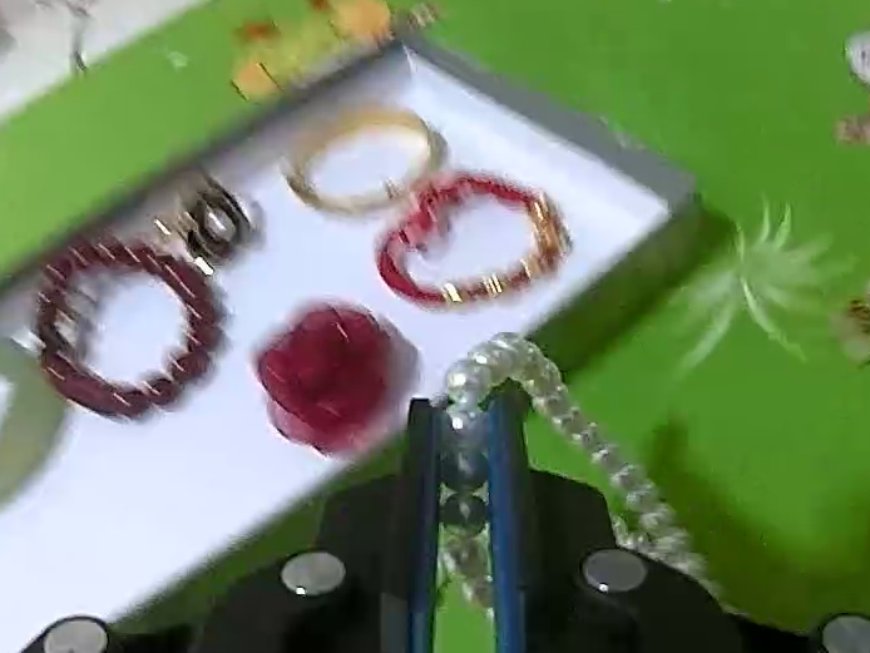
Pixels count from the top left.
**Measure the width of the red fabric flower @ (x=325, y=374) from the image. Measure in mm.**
37 mm

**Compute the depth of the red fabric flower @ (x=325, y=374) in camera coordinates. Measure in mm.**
215 mm

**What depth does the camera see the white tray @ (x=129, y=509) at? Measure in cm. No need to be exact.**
21 cm

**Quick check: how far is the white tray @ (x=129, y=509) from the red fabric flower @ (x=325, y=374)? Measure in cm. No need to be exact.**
8 cm

